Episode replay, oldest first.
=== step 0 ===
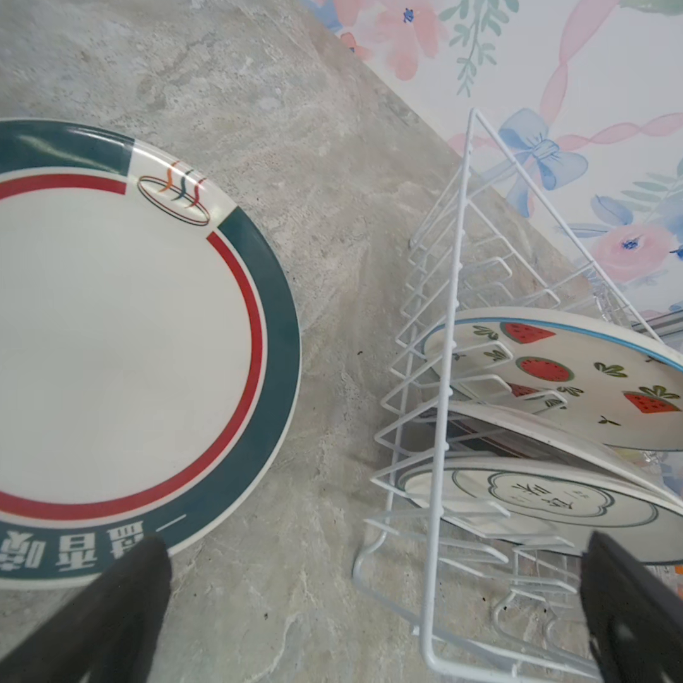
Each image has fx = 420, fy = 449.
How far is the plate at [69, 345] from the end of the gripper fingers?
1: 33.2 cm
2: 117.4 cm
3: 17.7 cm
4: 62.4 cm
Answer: 3
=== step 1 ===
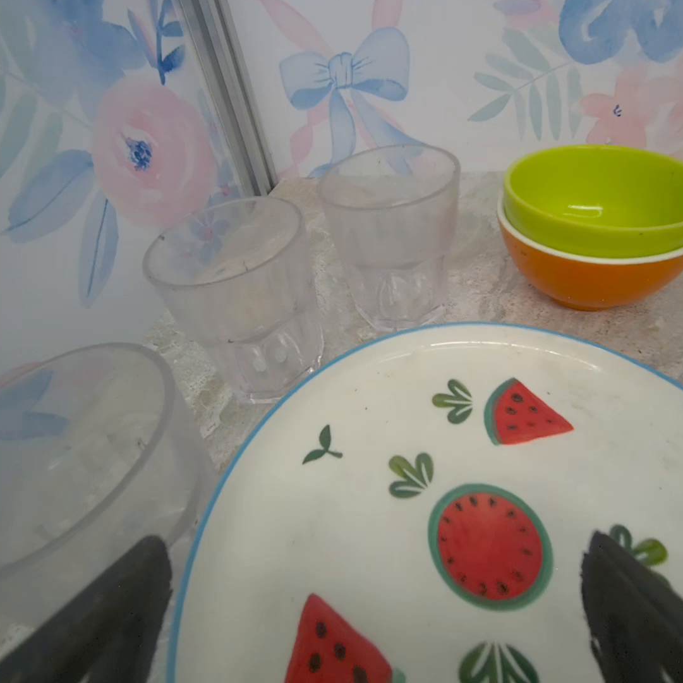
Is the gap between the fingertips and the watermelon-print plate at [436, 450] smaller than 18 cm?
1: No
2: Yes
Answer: 2
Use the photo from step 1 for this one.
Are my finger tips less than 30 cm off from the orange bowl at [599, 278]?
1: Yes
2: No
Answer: 1
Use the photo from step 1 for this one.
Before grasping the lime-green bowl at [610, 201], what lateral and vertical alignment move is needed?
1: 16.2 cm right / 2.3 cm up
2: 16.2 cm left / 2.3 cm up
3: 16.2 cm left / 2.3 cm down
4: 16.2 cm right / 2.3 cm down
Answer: 1
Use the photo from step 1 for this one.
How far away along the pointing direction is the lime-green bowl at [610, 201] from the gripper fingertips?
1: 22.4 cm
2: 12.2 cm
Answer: 1
